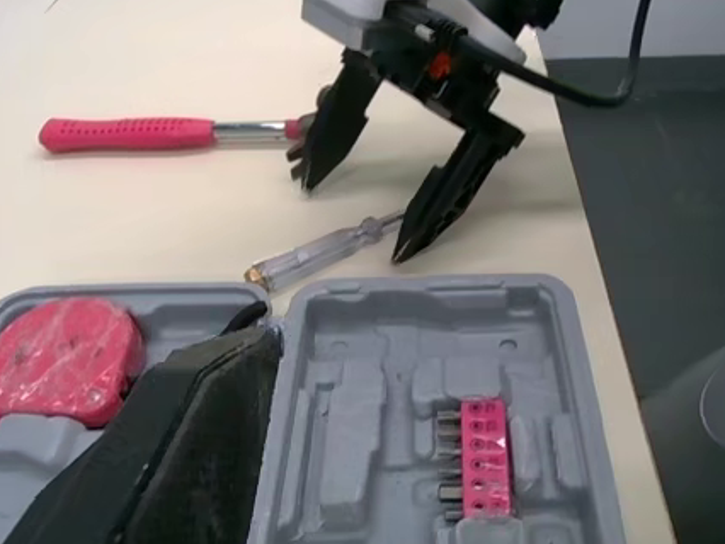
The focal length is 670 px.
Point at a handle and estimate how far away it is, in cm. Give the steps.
Position in the image: (63, 135)
Opposite edges: (39, 136), (213, 133)
Apparent size = √((213 - 39)² + (136 - 133)²) = 174 px
Real size ≈ 10.0 cm
Depth = focal length × real size / apparent size = 670 × 10.0 / 174 = 38.5 cm
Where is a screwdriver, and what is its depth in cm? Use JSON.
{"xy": [308, 259], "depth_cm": 31.8}
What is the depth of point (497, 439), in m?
0.237
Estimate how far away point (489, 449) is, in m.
0.234
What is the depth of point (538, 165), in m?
0.368
